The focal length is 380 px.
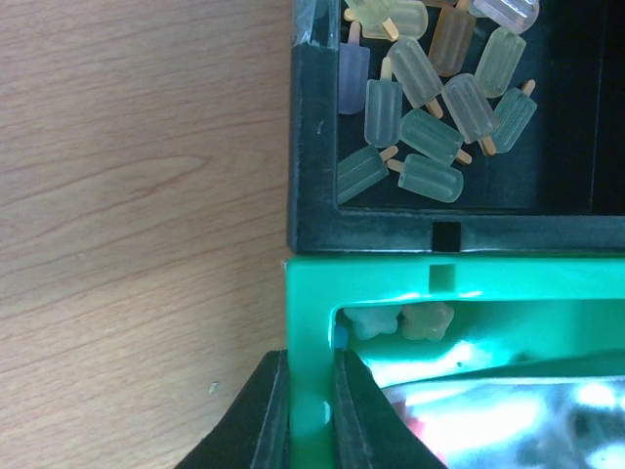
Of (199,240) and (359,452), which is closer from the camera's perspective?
(359,452)

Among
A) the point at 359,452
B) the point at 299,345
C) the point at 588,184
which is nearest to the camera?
the point at 359,452

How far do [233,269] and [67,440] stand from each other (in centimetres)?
9.3

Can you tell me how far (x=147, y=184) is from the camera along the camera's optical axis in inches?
5.74

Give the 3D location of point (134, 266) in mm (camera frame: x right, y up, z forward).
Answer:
(-68, -12, 147)

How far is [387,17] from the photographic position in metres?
0.151

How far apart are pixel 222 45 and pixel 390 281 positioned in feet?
0.383

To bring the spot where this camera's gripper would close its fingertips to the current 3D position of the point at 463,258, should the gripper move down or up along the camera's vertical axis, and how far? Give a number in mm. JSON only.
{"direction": "up", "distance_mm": 29}

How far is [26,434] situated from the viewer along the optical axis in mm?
145

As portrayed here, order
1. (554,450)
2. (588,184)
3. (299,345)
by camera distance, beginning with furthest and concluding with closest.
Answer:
(588,184) > (554,450) > (299,345)

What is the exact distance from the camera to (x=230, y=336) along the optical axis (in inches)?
6.16

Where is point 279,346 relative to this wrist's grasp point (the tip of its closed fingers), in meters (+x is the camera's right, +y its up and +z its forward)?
(-0.013, -0.012, 0.065)

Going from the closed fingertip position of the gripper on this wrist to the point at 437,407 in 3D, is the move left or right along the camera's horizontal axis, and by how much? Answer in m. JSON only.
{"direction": "right", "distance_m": 0.043}

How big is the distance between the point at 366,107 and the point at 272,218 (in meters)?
0.058

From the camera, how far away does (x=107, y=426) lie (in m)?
0.150

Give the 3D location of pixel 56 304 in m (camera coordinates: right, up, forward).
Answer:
(-0.096, -0.026, 0.143)

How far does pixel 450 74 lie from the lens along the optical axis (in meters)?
0.159

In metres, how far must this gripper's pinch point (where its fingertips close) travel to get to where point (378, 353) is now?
0.049

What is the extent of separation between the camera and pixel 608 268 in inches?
3.72

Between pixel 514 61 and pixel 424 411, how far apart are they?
14.8 centimetres

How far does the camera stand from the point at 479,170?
0.547 ft

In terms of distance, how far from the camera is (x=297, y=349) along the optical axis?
0.080 m

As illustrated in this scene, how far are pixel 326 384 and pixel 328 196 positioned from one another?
0.131 ft

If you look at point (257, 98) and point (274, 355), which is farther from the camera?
point (257, 98)

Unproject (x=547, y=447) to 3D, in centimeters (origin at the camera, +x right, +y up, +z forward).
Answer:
(8.2, -7.3, 13.0)

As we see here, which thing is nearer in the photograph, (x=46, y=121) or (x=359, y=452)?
(x=359, y=452)

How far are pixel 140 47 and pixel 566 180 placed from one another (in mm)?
189
